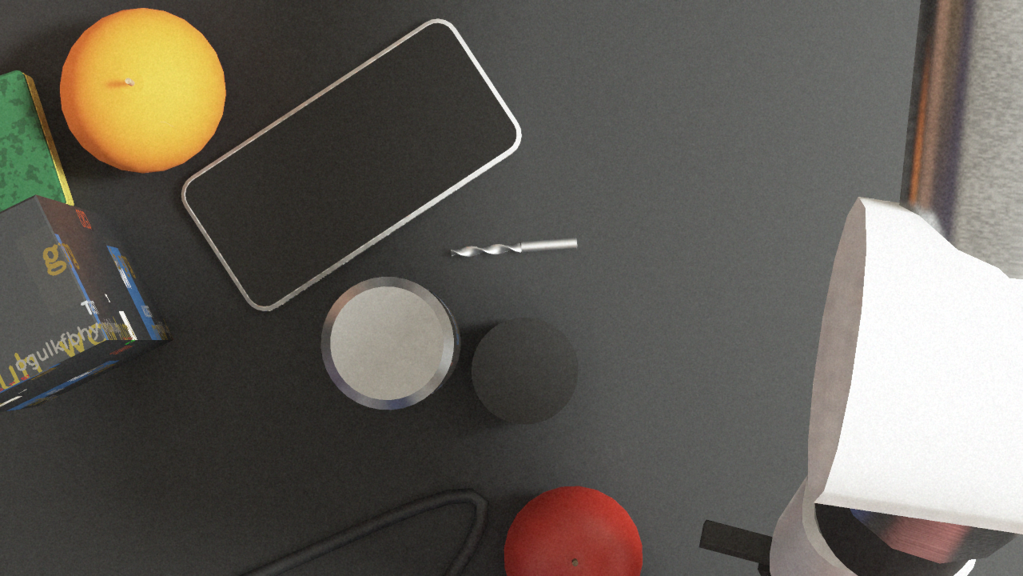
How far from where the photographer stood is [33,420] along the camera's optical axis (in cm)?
114.2

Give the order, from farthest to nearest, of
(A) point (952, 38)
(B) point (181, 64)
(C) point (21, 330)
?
(B) point (181, 64) > (C) point (21, 330) > (A) point (952, 38)

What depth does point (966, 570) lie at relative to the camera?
92.8cm

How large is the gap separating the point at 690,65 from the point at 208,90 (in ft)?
0.714

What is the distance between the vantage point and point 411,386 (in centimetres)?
100.8

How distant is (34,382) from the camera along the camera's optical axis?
0.993 m

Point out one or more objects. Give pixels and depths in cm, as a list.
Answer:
- can [390, 342]: 100.9 cm

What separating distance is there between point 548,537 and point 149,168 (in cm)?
23.5

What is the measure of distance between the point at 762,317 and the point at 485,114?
15.4 centimetres

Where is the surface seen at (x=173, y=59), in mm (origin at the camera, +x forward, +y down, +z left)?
(1084, -97, 144)

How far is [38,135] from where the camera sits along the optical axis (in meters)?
1.119

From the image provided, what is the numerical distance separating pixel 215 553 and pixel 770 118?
316 millimetres

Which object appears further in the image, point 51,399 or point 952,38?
point 51,399

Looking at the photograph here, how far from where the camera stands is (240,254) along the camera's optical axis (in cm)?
113.5

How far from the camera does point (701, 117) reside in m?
1.145

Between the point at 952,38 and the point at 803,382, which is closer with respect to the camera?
the point at 952,38

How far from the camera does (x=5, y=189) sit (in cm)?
111.8

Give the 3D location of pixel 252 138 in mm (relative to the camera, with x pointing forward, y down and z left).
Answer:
(1137, -67, 116)
